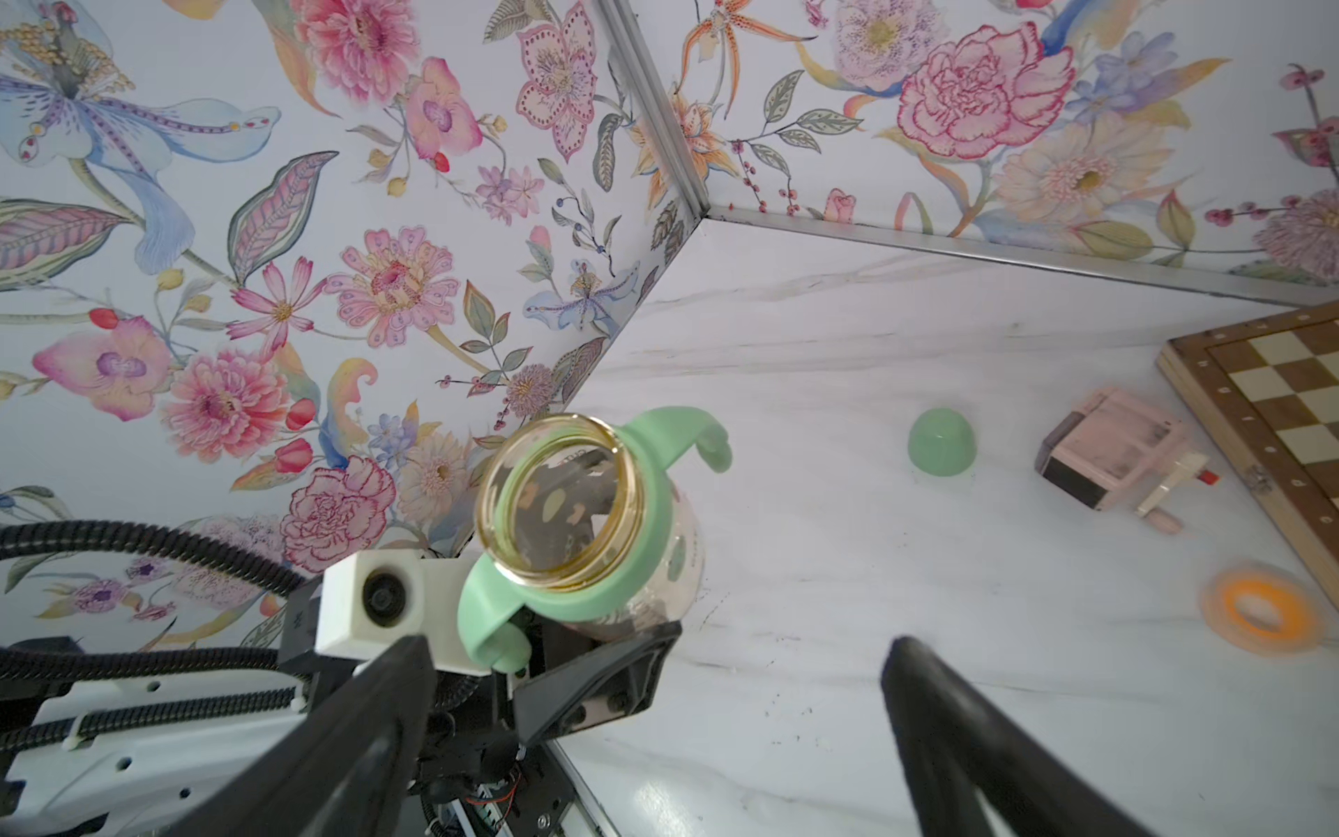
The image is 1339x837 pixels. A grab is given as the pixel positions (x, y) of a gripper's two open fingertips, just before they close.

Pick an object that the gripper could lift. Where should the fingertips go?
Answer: [[898, 442], [987, 449]]

